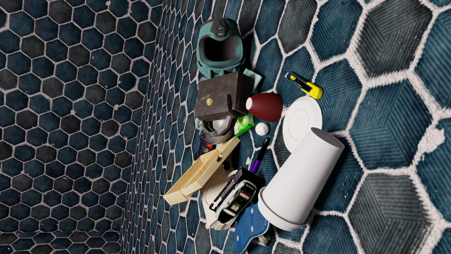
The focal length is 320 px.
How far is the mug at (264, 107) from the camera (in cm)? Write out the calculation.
Opposite edges: (245, 106), (283, 106)
Real size across the view: about 11.1 cm
Size in the image = 283 - 245 = 38 px
Distance from the camera = focal length * real size / size in the image = 320 * 11.1 / 38 = 93.5 cm
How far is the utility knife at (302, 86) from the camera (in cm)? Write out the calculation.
Opposite edges: (285, 74), (322, 96)
Real size across the view: about 11.3 cm
Size in the image = sqrt((322 - 285)^2 + (96 - 74)^2) = 43 px
Distance from the camera = focal length * real size / size in the image = 320 * 11.3 / 43 = 84.1 cm
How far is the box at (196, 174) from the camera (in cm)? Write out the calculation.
Opposite edges: (233, 136), (170, 205)
Real size across the view: about 33.2 cm
Size in the image = sqrt((233 - 170)^2 + (205 - 136)^2) = 93 px
Distance from the camera = focal length * real size / size in the image = 320 * 33.2 / 93 = 114.2 cm
